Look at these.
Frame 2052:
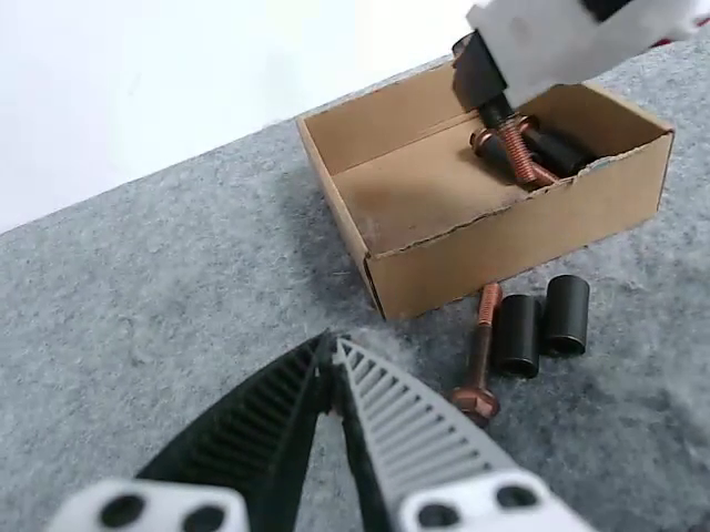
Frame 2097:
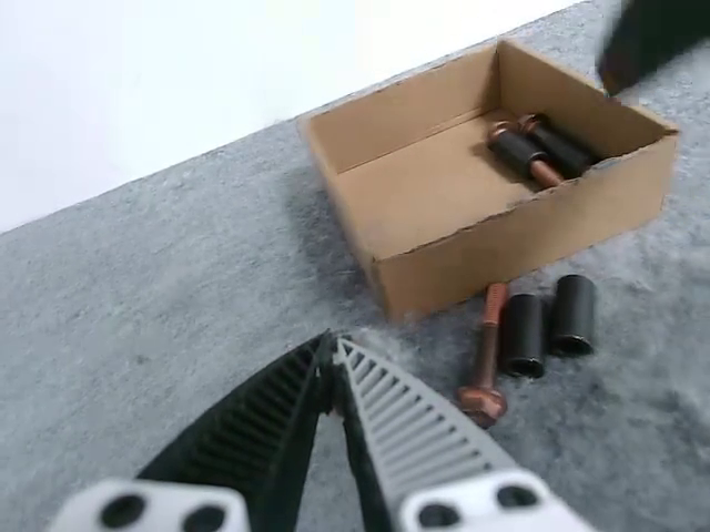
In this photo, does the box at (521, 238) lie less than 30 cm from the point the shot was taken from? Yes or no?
Yes
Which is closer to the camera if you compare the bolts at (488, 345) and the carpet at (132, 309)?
The bolts
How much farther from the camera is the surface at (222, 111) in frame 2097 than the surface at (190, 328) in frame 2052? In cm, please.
14.1 cm
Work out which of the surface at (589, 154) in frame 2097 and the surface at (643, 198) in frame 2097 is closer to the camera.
The surface at (643, 198) in frame 2097
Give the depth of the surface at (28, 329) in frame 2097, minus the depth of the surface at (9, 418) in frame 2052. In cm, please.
5.1 cm
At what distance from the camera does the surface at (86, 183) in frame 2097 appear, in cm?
43.8 cm
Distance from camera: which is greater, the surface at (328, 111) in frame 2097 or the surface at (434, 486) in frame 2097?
The surface at (328, 111) in frame 2097
